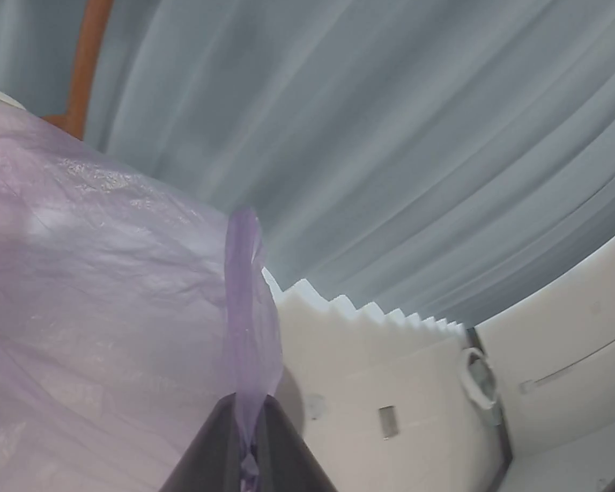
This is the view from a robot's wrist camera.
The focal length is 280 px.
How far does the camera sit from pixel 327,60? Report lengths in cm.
41.0 cm
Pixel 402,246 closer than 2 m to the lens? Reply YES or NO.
YES
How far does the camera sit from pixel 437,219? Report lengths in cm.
78.9 cm
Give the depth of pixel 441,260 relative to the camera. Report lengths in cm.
96.6 cm
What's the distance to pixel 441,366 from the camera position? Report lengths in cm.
148.9 cm
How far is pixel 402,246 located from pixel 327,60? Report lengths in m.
0.605 m
